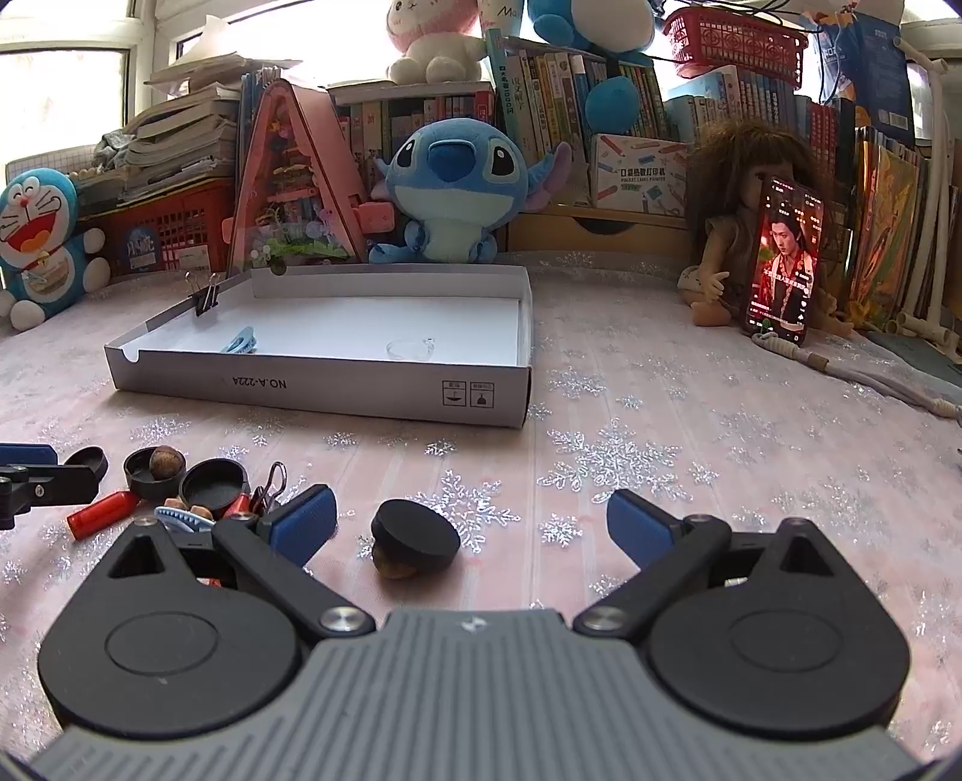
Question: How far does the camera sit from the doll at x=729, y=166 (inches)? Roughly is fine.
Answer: ~15 inches

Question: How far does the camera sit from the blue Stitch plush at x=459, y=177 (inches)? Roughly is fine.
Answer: ~16 inches

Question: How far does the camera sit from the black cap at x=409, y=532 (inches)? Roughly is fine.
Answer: ~6 inches

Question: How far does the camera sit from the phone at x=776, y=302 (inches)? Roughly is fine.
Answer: ~14 inches

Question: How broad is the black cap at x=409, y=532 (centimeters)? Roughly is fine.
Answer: ~3 centimeters

